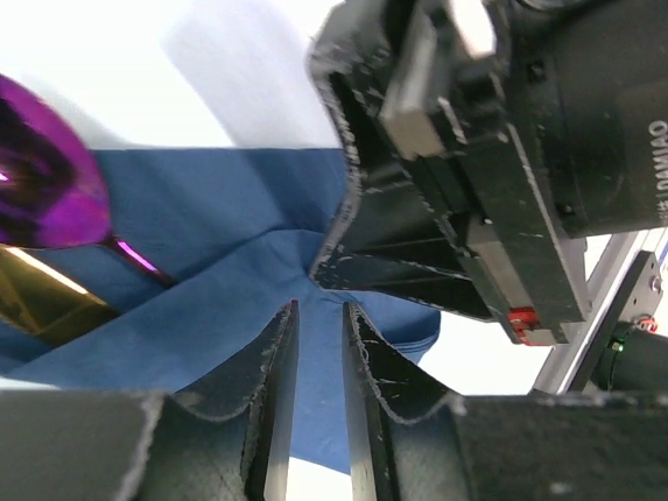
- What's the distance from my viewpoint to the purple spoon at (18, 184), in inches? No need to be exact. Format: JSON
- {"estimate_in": 4}
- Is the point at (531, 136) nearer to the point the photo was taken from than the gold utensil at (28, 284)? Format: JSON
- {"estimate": true}
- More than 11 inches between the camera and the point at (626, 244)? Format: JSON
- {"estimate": true}
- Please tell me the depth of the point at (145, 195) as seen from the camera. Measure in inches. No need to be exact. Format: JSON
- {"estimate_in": 6}
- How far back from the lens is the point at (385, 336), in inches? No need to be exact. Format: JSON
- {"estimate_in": 9}
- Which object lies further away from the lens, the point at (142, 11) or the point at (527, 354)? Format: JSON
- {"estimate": "point at (527, 354)"}
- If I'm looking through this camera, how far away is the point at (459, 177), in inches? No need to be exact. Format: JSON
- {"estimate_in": 4}
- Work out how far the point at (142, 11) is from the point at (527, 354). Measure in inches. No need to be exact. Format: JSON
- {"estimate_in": 12}
